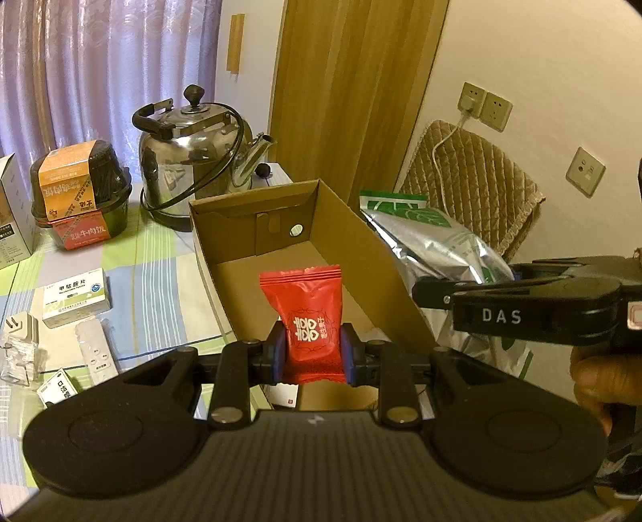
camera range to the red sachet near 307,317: 15.2 centimeters
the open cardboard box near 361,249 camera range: 42.0 centimeters
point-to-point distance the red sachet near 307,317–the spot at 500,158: 71.8 centimeters
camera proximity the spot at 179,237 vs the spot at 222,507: the spot at 222,507
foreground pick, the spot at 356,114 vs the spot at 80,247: the spot at 80,247
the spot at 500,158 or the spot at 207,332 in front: the spot at 207,332
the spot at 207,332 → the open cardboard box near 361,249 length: 24.5 centimeters
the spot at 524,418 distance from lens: 4.9 centimeters
